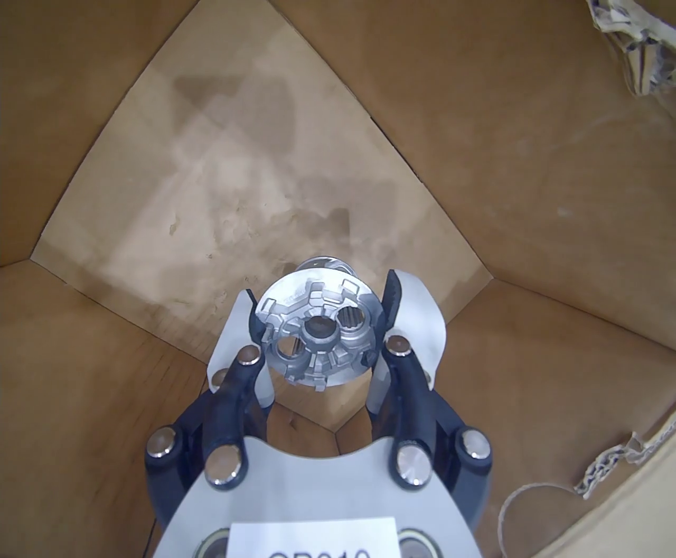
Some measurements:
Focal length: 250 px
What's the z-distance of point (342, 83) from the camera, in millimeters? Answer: Around 158 millimeters.
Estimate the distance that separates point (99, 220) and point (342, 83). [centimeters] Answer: They're about 17.9 centimeters apart.
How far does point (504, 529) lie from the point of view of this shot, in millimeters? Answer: Estimated at 127 millimeters.
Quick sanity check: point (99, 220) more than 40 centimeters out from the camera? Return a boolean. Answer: False
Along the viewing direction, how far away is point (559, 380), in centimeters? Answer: Roughly 15.2 centimeters from the viewpoint.
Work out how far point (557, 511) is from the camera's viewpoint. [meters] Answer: The depth is 0.116 meters.
